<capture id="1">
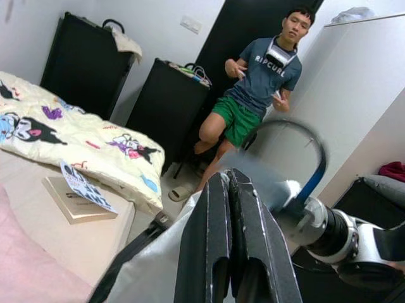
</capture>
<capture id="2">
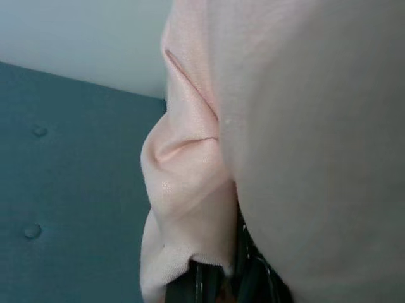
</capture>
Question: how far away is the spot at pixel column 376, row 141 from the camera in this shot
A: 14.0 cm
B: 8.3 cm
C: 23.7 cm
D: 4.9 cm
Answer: B

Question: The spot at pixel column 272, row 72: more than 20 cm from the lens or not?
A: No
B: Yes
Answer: A

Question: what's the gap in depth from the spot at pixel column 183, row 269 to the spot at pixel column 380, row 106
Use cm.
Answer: 2.0 cm.

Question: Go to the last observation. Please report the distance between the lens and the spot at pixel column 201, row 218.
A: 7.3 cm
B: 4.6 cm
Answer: A

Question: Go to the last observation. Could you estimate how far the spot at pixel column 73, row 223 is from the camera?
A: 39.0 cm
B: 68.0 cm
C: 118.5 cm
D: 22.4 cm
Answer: A

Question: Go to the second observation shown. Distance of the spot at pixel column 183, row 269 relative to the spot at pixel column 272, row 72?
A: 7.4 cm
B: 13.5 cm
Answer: A

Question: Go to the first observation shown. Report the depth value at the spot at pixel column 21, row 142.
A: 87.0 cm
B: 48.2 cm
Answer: A

